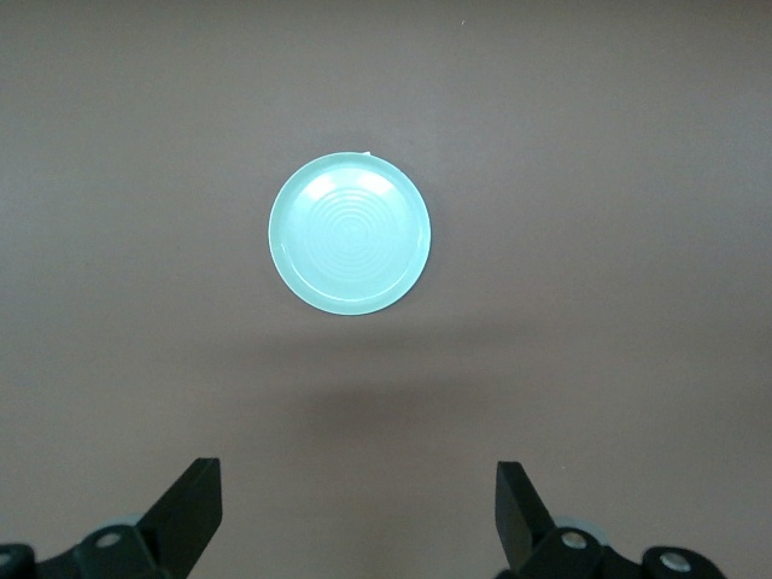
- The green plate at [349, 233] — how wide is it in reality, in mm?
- 186 mm.
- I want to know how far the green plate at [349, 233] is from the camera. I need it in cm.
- 54.1 cm.
